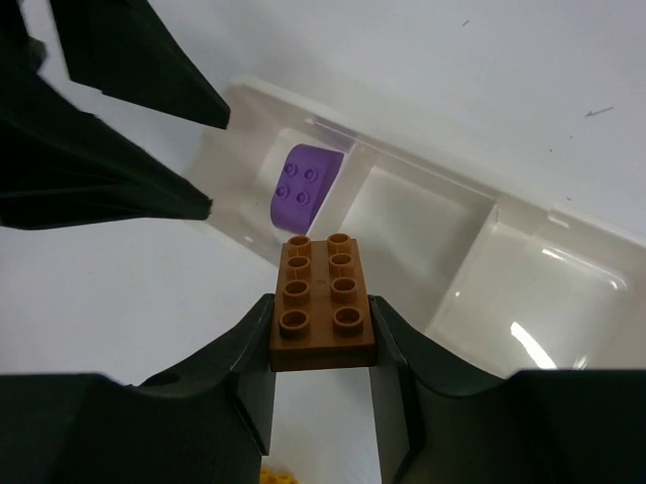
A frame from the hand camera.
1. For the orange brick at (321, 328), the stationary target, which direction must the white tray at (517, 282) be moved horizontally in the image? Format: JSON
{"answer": "left"}
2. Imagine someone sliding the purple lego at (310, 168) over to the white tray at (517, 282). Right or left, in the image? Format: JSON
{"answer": "right"}
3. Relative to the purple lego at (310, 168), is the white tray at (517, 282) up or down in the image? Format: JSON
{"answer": "down"}
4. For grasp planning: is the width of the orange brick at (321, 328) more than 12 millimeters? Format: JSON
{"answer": true}
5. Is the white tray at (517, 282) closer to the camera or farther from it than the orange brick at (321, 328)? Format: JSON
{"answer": "farther"}
